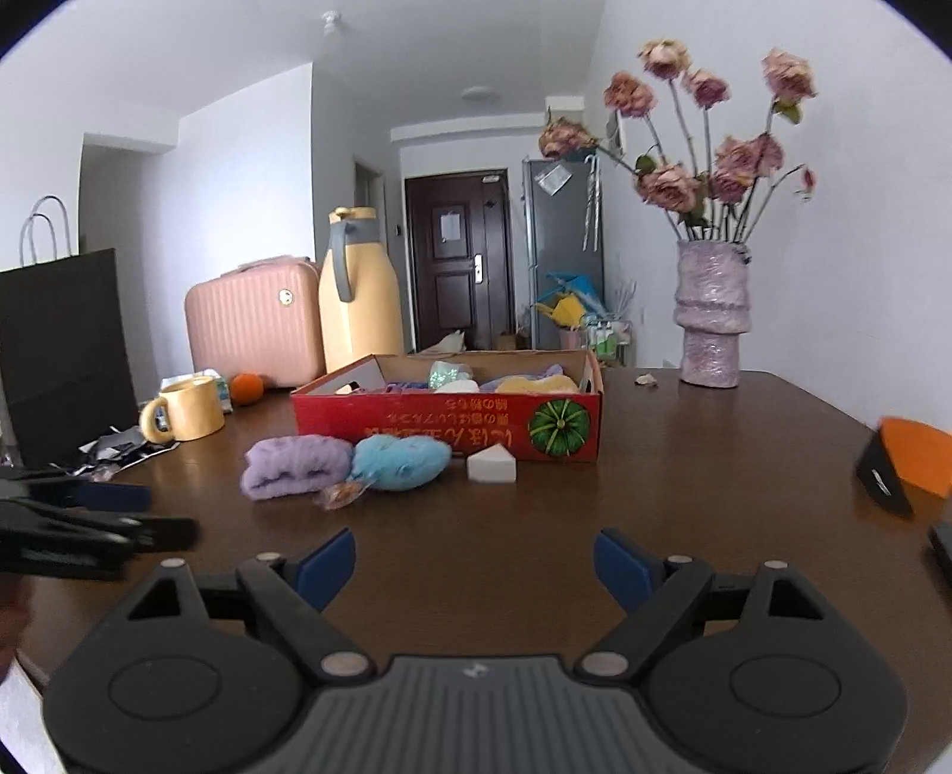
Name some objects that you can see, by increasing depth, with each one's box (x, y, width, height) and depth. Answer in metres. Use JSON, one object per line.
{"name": "purple fuzzy cloth", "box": [240, 435, 113, 65], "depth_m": 0.372}
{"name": "blue plush pouch", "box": [350, 435, 102, 56], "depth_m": 0.372}
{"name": "dried pink rose", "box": [682, 68, 49, 41], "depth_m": 0.388}
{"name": "white block", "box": [466, 444, 50, 39], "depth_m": 0.395}
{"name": "red cardboard box", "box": [292, 350, 311, 112], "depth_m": 0.446}
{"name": "dried pink rose", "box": [716, 133, 68, 43], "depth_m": 0.453}
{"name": "dried pink rose", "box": [604, 71, 53, 47], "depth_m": 0.464}
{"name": "dried pink rose", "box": [636, 164, 64, 49], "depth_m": 0.469}
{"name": "dried pink rose", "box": [711, 169, 42, 35], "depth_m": 0.480}
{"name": "dried pink rose", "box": [538, 118, 59, 40], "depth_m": 0.507}
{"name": "yellow mug", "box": [140, 376, 84, 68], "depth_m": 0.547}
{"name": "pink vase", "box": [674, 241, 77, 147], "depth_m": 0.610}
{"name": "yellow thermos jug", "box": [319, 207, 86, 166], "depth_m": 0.671}
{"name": "pink suitcase", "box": [185, 256, 140, 131], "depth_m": 0.730}
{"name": "gray refrigerator", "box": [523, 160, 82, 189], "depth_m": 2.988}

